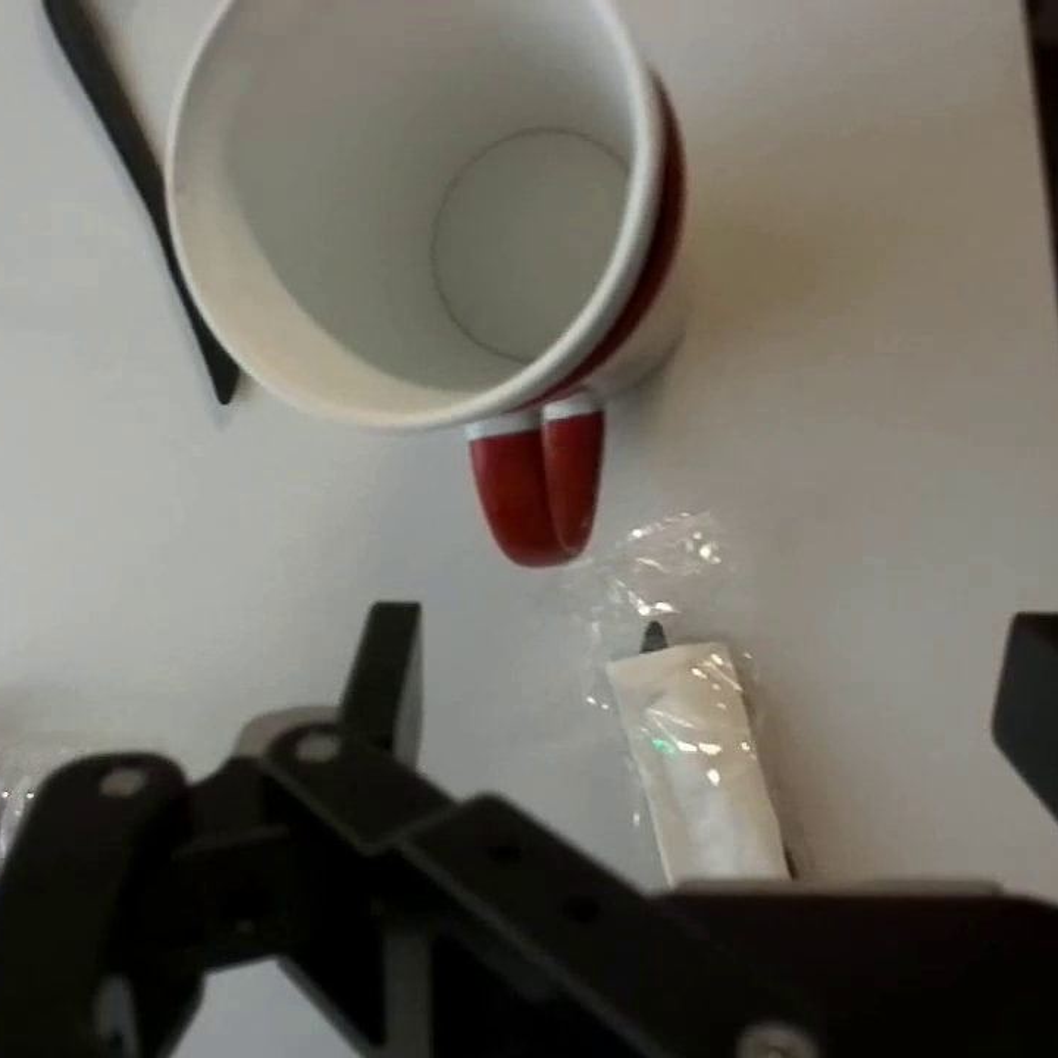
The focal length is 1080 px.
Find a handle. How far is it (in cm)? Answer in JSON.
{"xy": [537, 491], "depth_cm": 24.5}
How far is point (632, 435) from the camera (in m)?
0.325
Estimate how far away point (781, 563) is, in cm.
31.6
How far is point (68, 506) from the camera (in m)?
0.380
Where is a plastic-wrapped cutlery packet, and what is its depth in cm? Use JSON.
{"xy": [704, 763], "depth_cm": 31.0}
